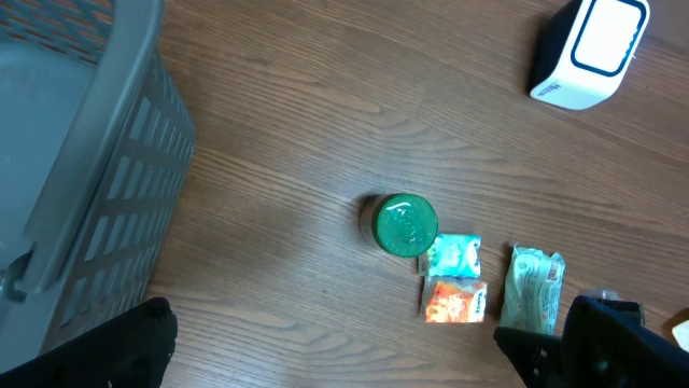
Out of the packet located at [453, 301] and the grey plastic basket, the one further from the camera is the packet.
Along its longest axis, the packet located at [453, 301] measures 7.4 cm.
The real width of the packet located at [453, 301] is roughly 5.0 cm.
The distance of the grey plastic basket located at [97, 125] from the packet located at [453, 301] is about 38.6 cm.
